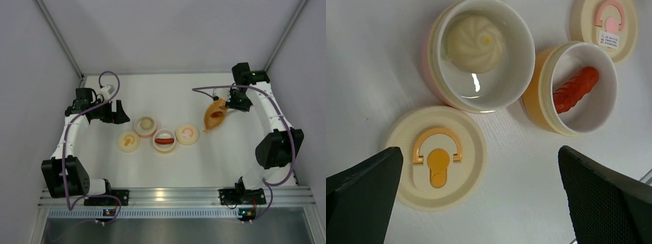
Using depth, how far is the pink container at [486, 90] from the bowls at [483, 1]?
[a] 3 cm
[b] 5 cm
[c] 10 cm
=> c
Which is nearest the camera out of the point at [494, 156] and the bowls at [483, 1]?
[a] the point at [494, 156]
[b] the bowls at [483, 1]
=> b
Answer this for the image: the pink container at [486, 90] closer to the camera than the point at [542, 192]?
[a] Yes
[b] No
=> a
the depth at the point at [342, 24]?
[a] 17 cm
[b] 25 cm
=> b
